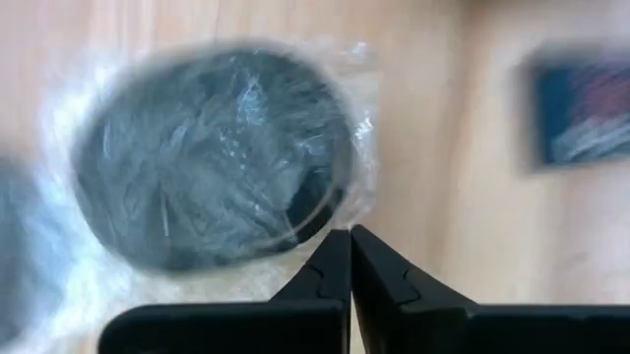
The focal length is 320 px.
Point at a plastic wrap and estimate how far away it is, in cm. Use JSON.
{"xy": [209, 142], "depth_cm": 11.5}
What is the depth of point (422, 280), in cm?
6.7
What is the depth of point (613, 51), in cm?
12.7
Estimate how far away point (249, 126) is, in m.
0.12
